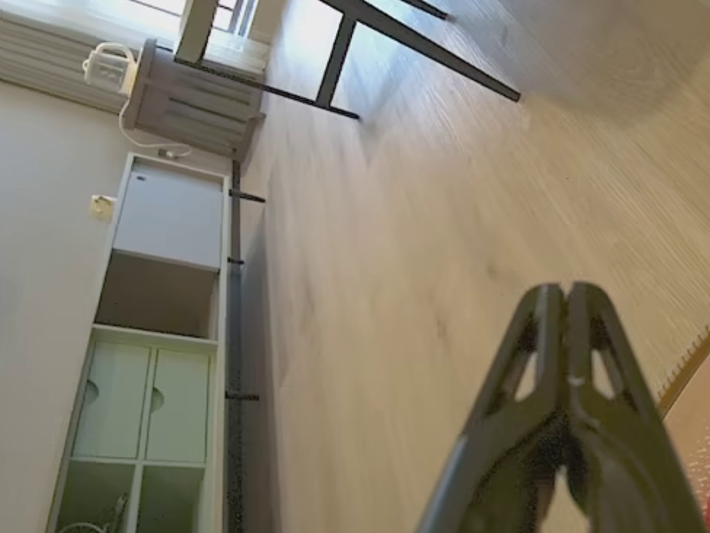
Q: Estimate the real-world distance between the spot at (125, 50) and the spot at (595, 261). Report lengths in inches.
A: About 123.8in
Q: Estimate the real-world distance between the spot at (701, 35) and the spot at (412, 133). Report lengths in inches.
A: About 35.0in
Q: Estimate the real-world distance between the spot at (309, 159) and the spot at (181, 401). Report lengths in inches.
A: About 32.1in
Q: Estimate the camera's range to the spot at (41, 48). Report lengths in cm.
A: About 360.9cm
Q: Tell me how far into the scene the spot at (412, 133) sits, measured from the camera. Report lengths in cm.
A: About 153.6cm
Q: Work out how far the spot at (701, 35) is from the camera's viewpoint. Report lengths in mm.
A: About 682mm
